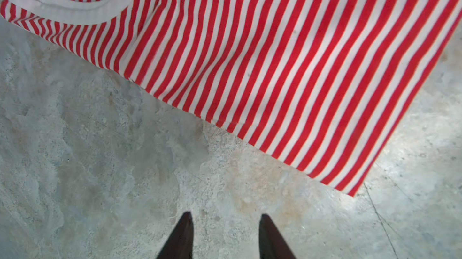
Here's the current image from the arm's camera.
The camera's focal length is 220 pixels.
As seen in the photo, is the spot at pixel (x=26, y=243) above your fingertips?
No.

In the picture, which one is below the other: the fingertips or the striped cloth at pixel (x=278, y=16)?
The fingertips.

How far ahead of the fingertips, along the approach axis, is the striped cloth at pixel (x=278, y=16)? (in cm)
Approximately 10.6 cm.

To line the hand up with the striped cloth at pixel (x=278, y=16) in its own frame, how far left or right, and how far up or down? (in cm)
4.2 cm right, 6.7 cm up.

